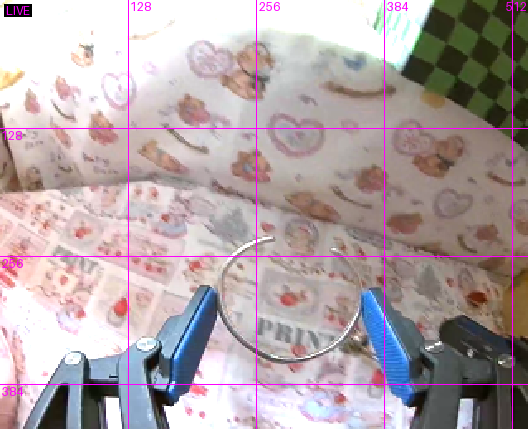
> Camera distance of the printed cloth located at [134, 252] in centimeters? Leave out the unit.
18
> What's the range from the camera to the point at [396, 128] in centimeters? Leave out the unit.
14
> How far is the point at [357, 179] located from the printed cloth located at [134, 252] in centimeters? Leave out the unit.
17
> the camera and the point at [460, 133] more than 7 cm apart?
yep
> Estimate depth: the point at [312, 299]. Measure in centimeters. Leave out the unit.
17
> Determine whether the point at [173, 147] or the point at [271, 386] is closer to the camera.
point at [271, 386]
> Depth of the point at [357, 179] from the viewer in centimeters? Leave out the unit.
18
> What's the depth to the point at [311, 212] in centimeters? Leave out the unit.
21
